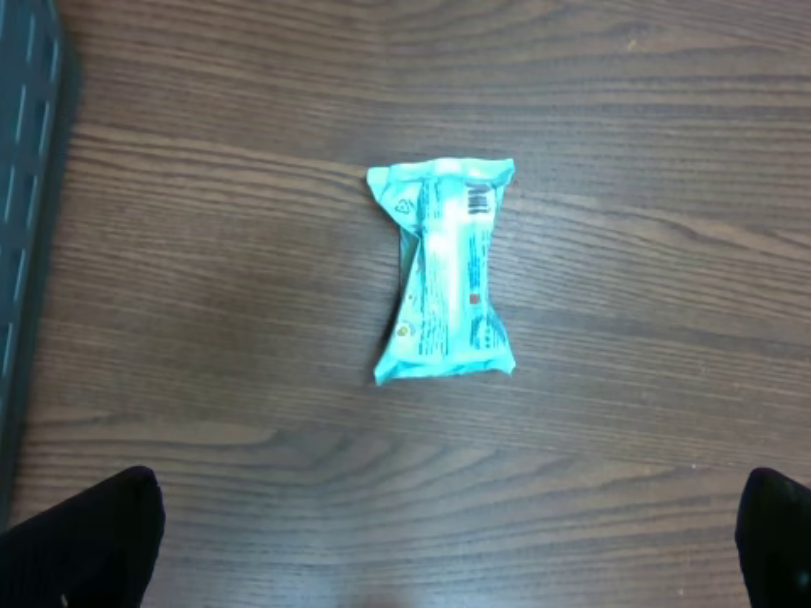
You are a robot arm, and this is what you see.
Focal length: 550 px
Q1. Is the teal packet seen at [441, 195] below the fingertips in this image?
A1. no

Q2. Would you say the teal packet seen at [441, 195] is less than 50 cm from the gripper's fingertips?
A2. yes

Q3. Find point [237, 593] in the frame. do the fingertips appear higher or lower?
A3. higher

